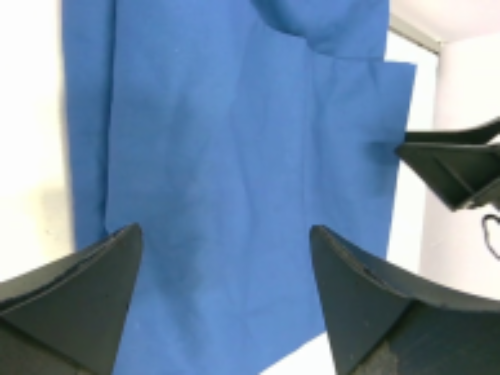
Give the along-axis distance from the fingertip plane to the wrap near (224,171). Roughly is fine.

76 mm.

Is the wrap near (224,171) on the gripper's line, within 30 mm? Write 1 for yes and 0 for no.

0

